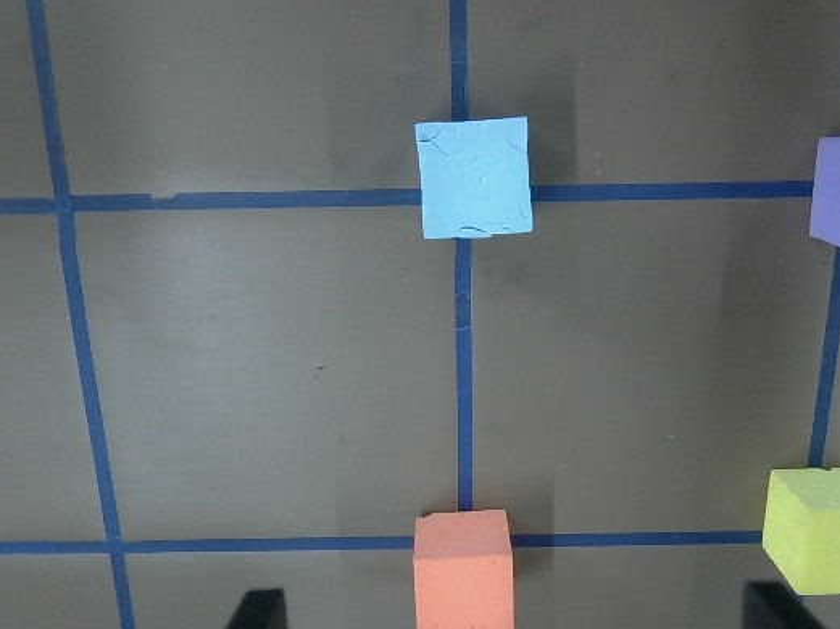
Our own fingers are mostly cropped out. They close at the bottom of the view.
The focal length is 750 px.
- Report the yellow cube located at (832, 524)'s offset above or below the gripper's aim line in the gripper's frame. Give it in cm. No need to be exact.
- 9 cm down.
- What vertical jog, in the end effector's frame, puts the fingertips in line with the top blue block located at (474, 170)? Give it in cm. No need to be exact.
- 12 cm up.
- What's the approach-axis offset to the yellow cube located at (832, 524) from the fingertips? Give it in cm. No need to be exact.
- 28 cm.
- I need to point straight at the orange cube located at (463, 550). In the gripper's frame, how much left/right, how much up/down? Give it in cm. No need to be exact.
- 1 cm left / 11 cm down.
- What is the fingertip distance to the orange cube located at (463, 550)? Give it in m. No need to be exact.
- approx 0.31 m
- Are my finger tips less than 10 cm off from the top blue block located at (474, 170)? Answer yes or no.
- No
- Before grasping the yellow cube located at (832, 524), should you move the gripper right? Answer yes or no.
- Yes
